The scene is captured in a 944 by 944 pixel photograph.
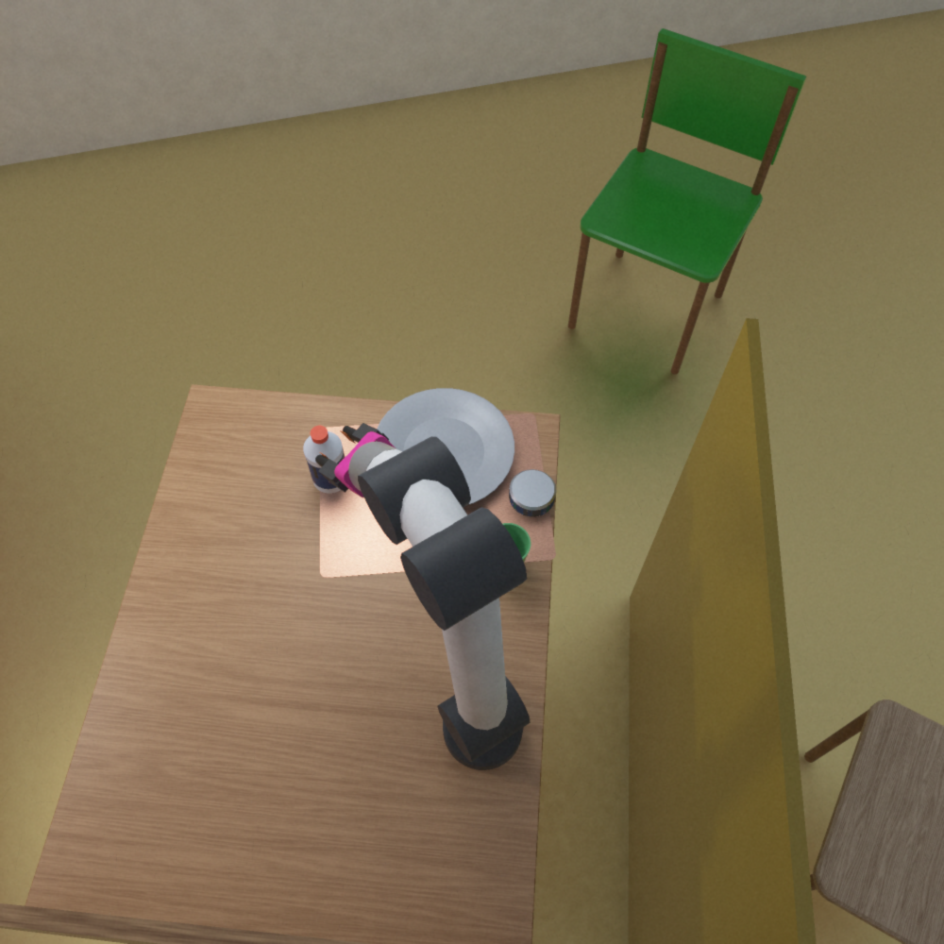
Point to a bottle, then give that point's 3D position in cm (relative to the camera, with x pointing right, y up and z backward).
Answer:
(328, 448), at (-24.8, 4.0, -151.3)

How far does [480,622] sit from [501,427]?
0.717 metres

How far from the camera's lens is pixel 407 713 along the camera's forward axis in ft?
4.614

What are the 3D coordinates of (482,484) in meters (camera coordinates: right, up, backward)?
(0.020, -0.023, -1.605)

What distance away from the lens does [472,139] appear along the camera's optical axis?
345.2cm

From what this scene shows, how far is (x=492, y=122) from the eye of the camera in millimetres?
3505

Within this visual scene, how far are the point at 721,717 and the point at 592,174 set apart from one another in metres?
2.503

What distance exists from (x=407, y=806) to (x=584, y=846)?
38.34 inches

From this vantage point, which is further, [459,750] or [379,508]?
[459,750]

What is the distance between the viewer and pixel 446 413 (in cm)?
169.4

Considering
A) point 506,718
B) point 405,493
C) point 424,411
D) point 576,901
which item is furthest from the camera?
point 576,901

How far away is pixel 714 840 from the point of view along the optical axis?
1.361m

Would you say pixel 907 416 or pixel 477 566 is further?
pixel 907 416

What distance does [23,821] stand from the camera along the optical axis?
84.99 inches

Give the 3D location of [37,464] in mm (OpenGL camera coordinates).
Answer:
(-1338, 22, -2681)

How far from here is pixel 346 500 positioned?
1603 millimetres

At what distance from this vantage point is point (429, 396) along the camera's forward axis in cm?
169.9

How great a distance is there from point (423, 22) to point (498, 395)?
5.153 ft
